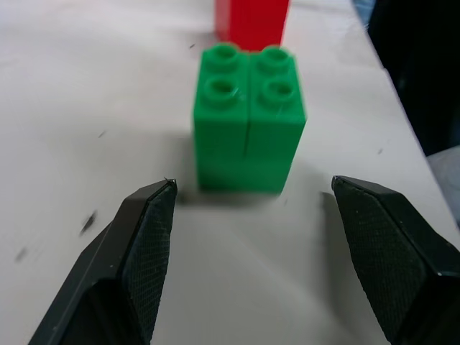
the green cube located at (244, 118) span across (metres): 0.031
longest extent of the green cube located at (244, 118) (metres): 0.047
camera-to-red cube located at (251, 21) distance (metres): 0.133
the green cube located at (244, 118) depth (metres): 0.077
